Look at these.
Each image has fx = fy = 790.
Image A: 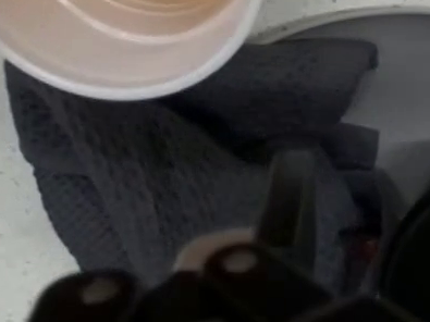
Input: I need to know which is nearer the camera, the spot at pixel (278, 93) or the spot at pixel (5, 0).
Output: Going with the spot at pixel (5, 0).
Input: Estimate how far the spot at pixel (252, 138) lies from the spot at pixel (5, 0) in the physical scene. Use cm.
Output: The distance is about 12.2cm.
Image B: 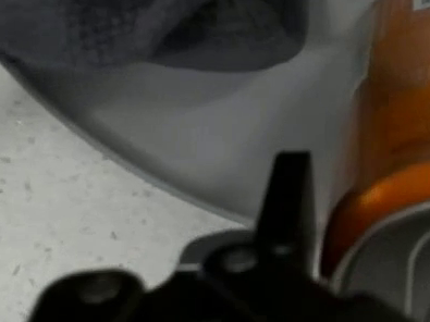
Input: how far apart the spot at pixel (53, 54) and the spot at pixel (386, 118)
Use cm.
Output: Somewhere around 7.0cm.
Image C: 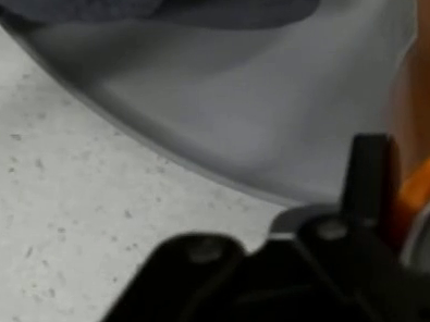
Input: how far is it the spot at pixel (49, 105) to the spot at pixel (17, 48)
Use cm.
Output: About 2.0cm.
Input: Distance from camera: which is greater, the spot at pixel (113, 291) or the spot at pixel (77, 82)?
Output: The more distant is the spot at pixel (113, 291).
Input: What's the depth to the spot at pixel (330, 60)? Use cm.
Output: It's 22.7cm away.
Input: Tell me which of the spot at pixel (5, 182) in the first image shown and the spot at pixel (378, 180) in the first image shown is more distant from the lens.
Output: Looks like the spot at pixel (5, 182) in the first image shown.
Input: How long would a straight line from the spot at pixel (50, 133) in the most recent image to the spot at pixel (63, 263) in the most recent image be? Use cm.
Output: Best guess: 5.3cm.
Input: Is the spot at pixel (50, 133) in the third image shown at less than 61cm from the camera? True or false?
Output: True.
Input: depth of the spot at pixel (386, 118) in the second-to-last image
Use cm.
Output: Around 15.8cm.
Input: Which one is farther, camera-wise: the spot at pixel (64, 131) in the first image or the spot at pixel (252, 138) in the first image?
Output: The farther one is the spot at pixel (252, 138) in the first image.
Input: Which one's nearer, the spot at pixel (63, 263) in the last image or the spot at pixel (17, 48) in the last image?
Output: That would be the spot at pixel (17, 48) in the last image.
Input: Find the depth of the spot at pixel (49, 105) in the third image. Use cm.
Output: I'd estimate 26.5cm.
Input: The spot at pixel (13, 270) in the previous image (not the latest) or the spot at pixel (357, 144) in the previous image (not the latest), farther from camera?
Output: My answer is the spot at pixel (13, 270) in the previous image (not the latest).
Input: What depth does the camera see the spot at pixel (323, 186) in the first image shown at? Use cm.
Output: It's roughly 33.0cm from the lens.
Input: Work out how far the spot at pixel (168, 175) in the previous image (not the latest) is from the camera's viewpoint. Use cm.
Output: About 25.4cm.
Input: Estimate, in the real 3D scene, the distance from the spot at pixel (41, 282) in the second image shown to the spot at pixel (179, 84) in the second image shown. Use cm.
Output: Roughly 10.4cm.
